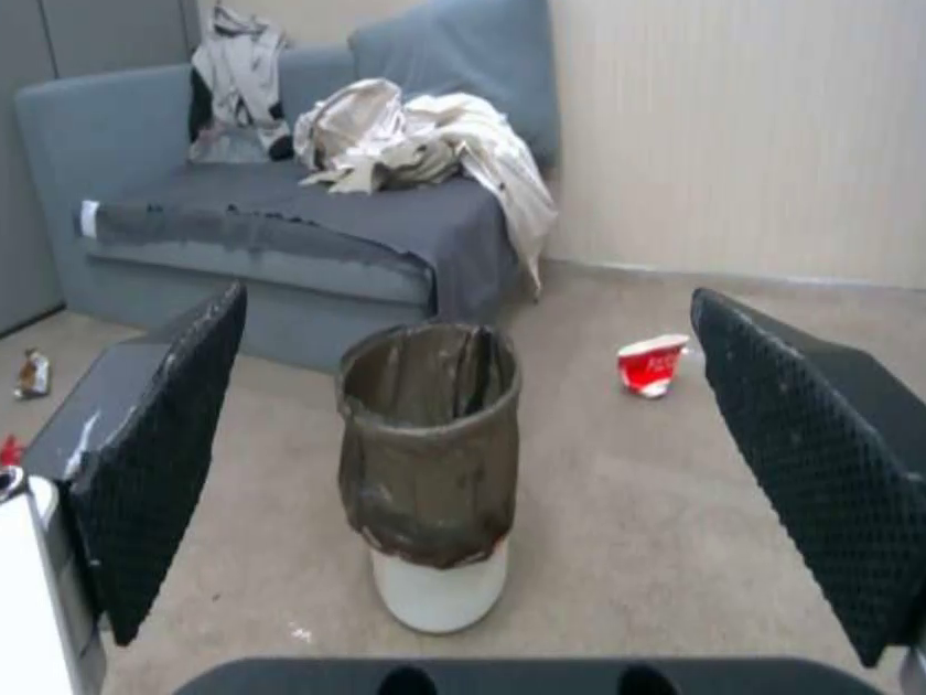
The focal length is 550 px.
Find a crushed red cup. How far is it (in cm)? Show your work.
Position in the image: (648, 362)
Endpoints: (620, 348), (675, 370)
Size in the image = sqrt((675 - 620)^2 + (370 - 348)^2) = 59 px
Physical size: about 12.8 cm
Depth = focal length * physical size / size in the image = 550 * 12.8 / 59 = 119.3 cm
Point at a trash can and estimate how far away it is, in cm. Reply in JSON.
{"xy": [428, 393], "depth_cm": 86.1}
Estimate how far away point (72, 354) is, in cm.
160.6
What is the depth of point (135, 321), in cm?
170.5
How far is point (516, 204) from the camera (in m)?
1.40
